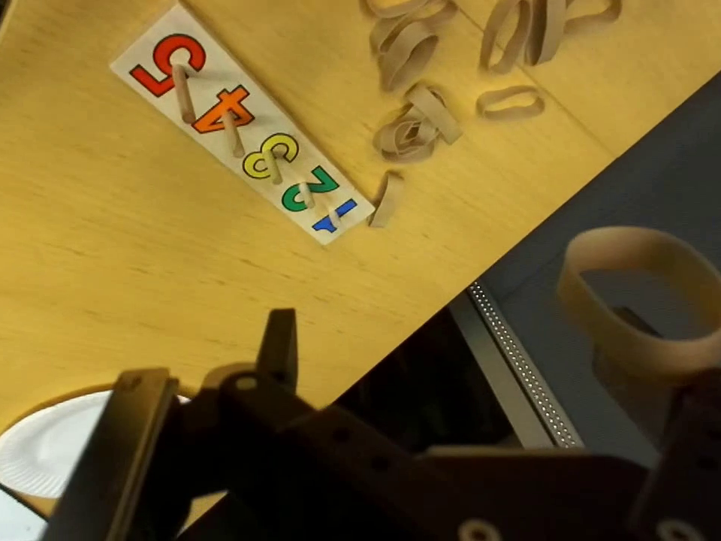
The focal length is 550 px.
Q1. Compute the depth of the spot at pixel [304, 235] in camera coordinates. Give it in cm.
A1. 45.5

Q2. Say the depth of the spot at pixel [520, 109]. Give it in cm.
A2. 42.3

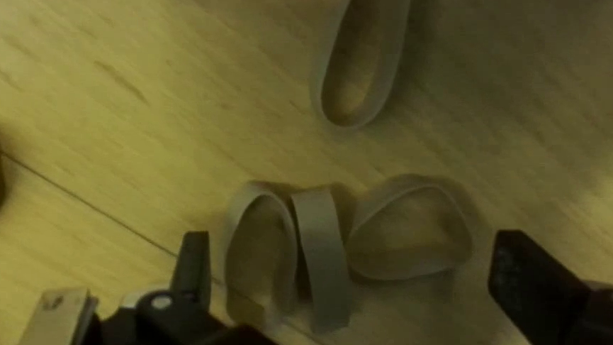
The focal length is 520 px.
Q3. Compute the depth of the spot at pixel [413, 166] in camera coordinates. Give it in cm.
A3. 18.3

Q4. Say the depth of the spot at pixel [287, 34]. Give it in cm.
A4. 15.8

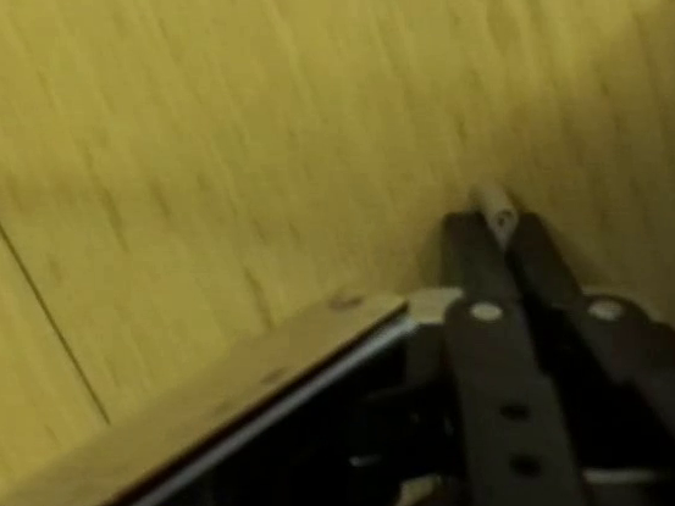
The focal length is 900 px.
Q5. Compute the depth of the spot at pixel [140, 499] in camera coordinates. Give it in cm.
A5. 9.1

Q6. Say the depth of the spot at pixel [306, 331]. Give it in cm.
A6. 12.2

